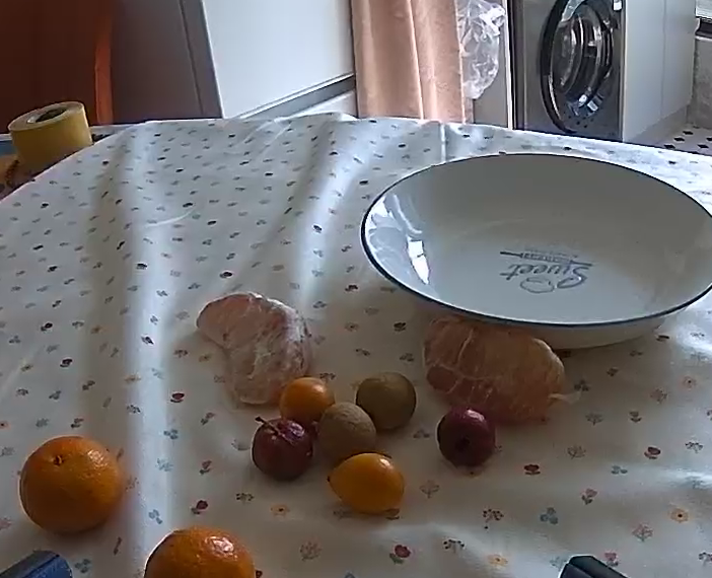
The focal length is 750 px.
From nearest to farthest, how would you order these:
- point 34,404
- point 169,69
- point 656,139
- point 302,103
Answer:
point 34,404
point 169,69
point 302,103
point 656,139

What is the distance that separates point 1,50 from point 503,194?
117.7cm

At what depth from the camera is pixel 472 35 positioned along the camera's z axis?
5.338ft

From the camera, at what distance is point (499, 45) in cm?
172.3

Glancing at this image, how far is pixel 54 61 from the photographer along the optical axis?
124.3 cm

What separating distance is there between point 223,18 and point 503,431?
1033mm

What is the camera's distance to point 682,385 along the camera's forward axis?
346mm

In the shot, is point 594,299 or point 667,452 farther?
point 594,299

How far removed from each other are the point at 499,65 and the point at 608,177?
4.462ft

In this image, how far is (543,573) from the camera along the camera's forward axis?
0.260m

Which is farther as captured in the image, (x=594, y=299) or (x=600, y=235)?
(x=600, y=235)

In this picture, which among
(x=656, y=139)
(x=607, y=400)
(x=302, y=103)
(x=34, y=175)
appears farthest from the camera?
(x=656, y=139)

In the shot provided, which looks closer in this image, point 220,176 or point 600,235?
point 600,235

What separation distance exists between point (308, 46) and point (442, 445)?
45.43 inches

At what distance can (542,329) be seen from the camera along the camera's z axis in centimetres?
33.7

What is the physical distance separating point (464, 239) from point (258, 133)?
1.018ft

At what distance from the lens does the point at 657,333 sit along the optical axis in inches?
15.06

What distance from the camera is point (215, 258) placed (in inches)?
19.66

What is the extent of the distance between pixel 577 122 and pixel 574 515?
1956 mm

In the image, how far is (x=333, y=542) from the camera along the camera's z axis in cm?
28.4

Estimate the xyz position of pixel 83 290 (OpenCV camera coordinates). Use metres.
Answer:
(-0.179, -0.002, 0.478)

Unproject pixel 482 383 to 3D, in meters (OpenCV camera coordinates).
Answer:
(0.057, 0.042, 0.335)

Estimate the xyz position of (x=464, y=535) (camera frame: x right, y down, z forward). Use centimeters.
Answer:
(4.3, 9.4, 28.0)
